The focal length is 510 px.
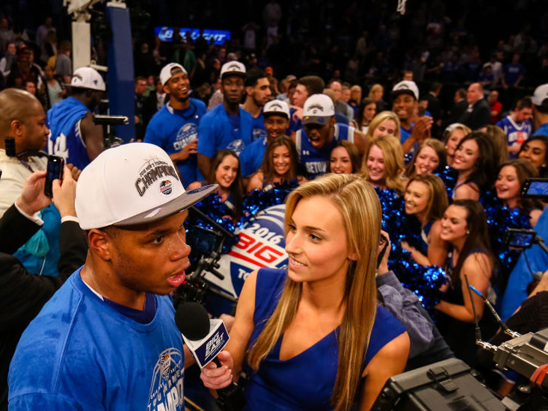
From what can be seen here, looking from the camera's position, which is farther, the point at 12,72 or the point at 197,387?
the point at 12,72

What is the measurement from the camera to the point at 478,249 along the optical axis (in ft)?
10.4

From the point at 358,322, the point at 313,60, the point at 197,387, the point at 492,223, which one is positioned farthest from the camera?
the point at 313,60

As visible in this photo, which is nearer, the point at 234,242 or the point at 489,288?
the point at 234,242

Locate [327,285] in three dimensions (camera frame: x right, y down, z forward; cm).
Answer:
(18, 28, 180)

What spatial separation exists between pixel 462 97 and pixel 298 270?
10983mm

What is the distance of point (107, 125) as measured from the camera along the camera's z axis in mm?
3916

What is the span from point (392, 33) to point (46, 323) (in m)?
17.5

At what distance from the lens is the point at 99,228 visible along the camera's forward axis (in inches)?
46.3

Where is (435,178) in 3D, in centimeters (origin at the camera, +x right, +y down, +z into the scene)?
(113, -19, 376)

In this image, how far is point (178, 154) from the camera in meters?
4.95

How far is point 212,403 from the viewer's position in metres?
2.38

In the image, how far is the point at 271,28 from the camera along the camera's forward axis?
1704cm

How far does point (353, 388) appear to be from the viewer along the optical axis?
1.69 meters

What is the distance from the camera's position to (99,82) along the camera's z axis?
4344mm

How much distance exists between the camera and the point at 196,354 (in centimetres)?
126

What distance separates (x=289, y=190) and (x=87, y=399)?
2195 mm

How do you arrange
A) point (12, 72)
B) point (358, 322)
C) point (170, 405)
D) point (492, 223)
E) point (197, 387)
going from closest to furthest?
1. point (170, 405)
2. point (358, 322)
3. point (197, 387)
4. point (492, 223)
5. point (12, 72)

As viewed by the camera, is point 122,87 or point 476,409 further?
point 122,87

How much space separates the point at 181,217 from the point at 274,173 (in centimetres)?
286

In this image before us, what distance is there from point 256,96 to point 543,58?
12743 mm

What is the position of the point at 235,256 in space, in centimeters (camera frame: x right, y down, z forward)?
(-19, 25, 248)

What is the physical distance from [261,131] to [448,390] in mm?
4519
